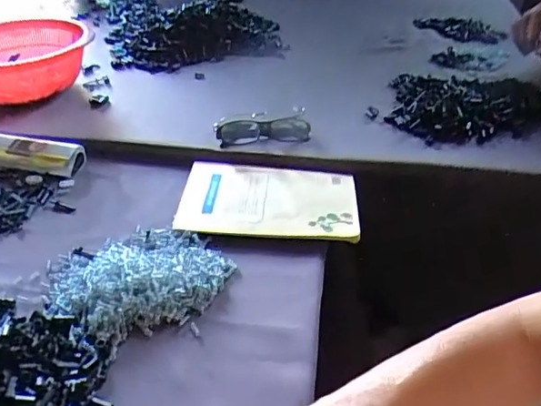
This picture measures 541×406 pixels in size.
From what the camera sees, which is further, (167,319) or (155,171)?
(155,171)

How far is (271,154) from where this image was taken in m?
0.705

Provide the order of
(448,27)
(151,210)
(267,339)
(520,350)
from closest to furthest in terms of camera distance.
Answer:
1. (520,350)
2. (267,339)
3. (151,210)
4. (448,27)

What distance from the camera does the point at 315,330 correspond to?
18.73 inches

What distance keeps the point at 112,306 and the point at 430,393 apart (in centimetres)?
28.5

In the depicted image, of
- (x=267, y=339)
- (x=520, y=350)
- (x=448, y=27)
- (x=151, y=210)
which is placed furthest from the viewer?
(x=448, y=27)

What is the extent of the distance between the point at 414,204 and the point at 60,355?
1.447ft

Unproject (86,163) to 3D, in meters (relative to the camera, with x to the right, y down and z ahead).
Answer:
(-0.256, -0.055, 0.703)

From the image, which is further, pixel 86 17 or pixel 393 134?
pixel 86 17

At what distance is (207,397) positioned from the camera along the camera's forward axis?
42.3 centimetres

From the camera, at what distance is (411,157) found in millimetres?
697

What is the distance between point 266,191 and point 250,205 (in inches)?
1.21

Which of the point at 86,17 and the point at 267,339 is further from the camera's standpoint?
the point at 86,17

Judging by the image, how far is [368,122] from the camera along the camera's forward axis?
777mm

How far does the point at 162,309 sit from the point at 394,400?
23.5 centimetres

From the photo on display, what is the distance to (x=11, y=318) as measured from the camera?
47.8 cm

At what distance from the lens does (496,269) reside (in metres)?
0.683

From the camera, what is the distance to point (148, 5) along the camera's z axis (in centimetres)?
121.9

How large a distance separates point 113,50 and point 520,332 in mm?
929

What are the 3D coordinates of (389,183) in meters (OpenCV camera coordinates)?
(0.150, -0.025, 0.658)

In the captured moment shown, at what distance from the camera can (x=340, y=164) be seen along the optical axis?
26.43 inches

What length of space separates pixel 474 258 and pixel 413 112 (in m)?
0.228

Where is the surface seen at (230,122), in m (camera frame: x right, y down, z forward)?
(-0.056, -0.113, 0.720)
